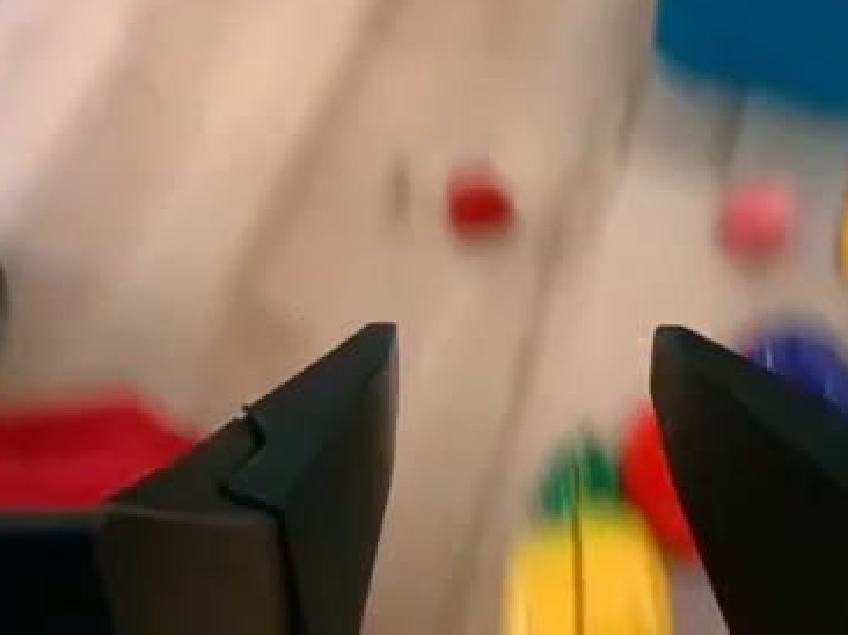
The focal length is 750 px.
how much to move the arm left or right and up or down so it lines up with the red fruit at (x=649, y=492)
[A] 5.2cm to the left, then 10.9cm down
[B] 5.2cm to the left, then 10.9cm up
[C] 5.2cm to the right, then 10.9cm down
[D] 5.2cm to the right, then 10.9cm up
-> [C] 5.2cm to the right, then 10.9cm down
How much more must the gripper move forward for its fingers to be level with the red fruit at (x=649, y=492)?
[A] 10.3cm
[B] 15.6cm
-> [A] 10.3cm
